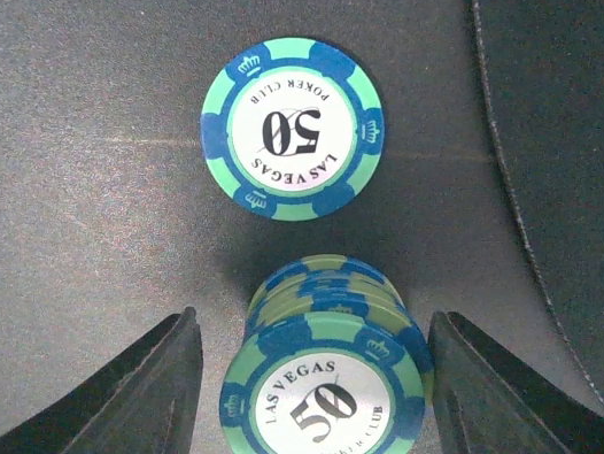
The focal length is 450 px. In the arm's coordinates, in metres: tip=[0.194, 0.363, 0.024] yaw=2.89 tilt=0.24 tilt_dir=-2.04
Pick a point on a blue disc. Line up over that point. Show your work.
Blue disc: pixel (292, 121)
Spot straight below the gripper: (315, 336)
Error right in the picture ≈ -0.004 m
Error up in the picture ≈ 0.044 m
Picture right, in the arm's axes = (cos(yaw), sin(yaw)) = (cos(2.89), sin(2.89)) = (-0.969, 0.249)
Picture up, in the arm's axes = (-sin(yaw), cos(yaw)) = (-0.249, -0.969)
Move = error right · picture right + error up · picture up = -0.004 · (-0.969, 0.249) + 0.044 · (-0.249, -0.969) = (-0.007, -0.044) m
Target = tip + move = (0.194, 0.363) + (-0.007, -0.044) = (0.187, 0.319) m
Distance to move = √((-0.007)² + (-0.044)²) = 0.045 m
Lined up to begin with (within 0.02 m)? 0.045 ≥ 0.02, so no
